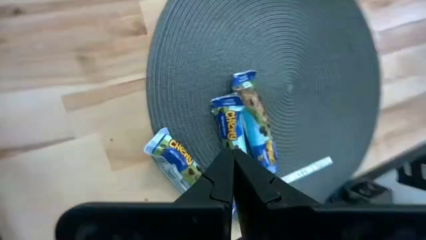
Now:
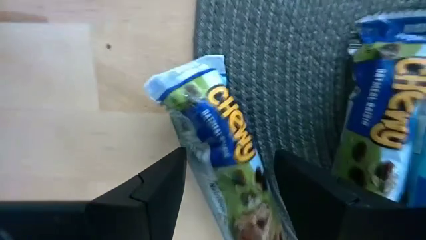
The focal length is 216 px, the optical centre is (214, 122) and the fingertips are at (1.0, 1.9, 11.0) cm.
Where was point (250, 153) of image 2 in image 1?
[192, 160]
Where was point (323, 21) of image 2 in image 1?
[199, 103]
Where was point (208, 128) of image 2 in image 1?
[173, 157]
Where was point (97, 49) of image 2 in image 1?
[105, 142]
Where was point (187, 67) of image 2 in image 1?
[156, 137]
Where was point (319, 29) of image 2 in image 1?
[198, 106]
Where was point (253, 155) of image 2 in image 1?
[193, 161]
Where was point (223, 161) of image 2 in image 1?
[183, 167]
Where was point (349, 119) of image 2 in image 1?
[220, 135]
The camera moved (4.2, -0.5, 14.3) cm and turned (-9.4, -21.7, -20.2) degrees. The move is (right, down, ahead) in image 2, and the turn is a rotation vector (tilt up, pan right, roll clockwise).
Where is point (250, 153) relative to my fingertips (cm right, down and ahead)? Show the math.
In image 1: (192, 160)
Lens distortion: small, but the point shifts too little to triangulate reliably
Estimated depth ≈ 9.6 cm
Right of the camera = (x − centre x) × depth / focal length = (250 − 214) × 9.6 / 216 = 1.6 cm
Down from the camera = (y − centre y) × depth / focal length = (153 − 122) × 9.6 / 216 = 1.4 cm
Offset = (right, down, depth) − fingertips = (1.6, 1.4, 9.6) − (1.0, 1.9, 11.0) = (0.6, -0.5, -1.4) cm
Would closing now pinch that exact spot? yes
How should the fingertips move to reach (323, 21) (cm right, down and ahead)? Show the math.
In image 1: (199, 103)
Lens distortion: small
Without the rotation = (199, 103) rotated by (9.4, 21.7, 20.2) degrees = (297, 76)
Shift in y = 76 − 21 = 55 px
Pixels from centre = 76 − 122 = -46 px
Depth = (focal length × move down − pixels from centre × move ahead) / shift = (216 × (-0.5) − (-46) × 14.3) / 55 = (-108 − (-657.8)) / 55 = 549.8 / 55 = 10.0 cm
Right of the camera = (x − centre x) × depth / focal length = (323 − 214) × 10.0 / 216 = 5.0 cm
Down from the camera = (y − centre y) × depth / focal length = (21 − 122) × 10.0 / 216 = -4.7 cm
Offset = (right, down, depth) − fingertips = (5.0, -4.7, 10.0) − (1.0, 1.9, 11.0) = (4.0, -6.6, -1.0) cm
Would closing now pinch that exact spot? no
